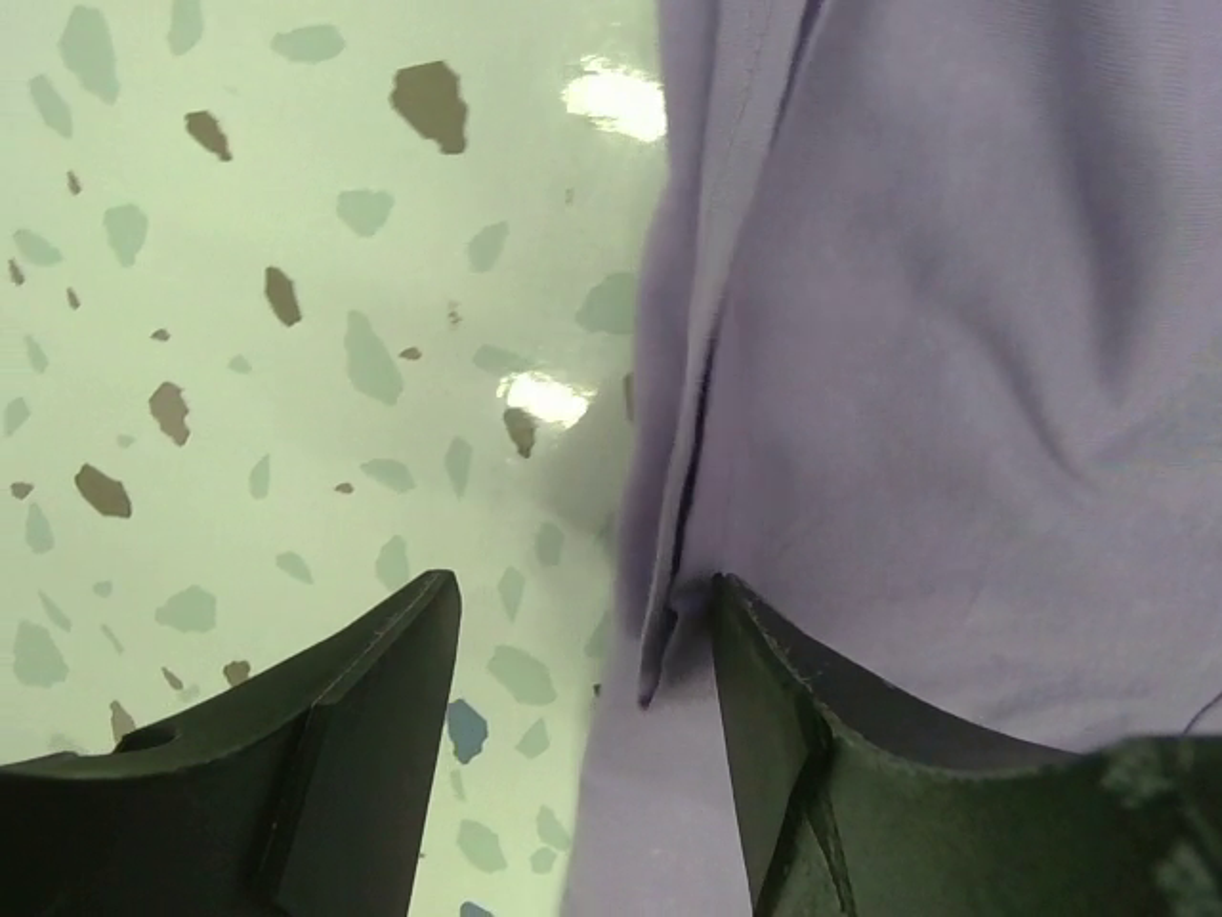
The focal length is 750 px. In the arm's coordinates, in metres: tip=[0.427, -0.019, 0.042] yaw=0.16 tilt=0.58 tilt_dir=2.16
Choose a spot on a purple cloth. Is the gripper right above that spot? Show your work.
Purple cloth: pixel (930, 285)
Spot straight below the gripper: (618, 532)
Offset right in the picture: about 0.061 m
Offset up in the picture: about 0.059 m
Picture right, in the arm's axes = (cos(yaw), sin(yaw)) = (cos(0.16), sin(0.16)) = (0.987, 0.159)
Picture up, in the arm's axes = (-sin(yaw), cos(yaw)) = (-0.159, 0.987)
Move = offset right * picture right + offset up * picture up = 0.061 * (0.987, 0.159) + 0.059 * (-0.159, 0.987) = (0.051, 0.068) m
New position = tip + move = (0.427, -0.019) + (0.051, 0.068) = (0.478, 0.049) m
Distance to move = sqrt(0.051^2 + 0.068^2) = 0.085 m
Lined up (within 0.02 m)? 0.085 >= 0.02, so no
